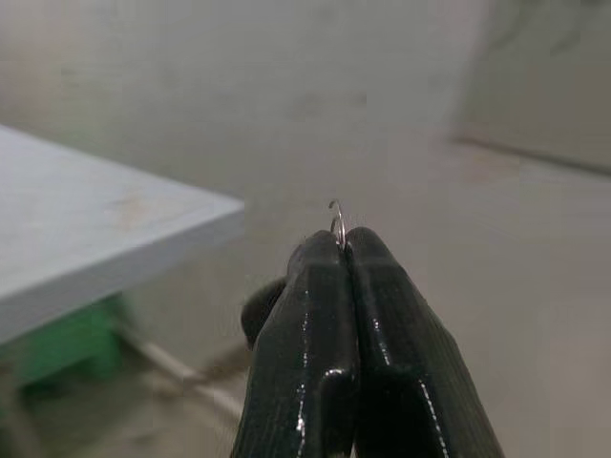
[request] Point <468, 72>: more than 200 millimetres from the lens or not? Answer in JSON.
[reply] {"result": true}
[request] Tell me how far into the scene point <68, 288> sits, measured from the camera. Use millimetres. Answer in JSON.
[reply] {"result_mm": 341}
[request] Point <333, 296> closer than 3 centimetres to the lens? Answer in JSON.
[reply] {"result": false}
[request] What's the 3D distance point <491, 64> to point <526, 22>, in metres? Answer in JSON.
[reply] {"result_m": 0.052}
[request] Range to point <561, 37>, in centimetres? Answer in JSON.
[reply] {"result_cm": 42.3}
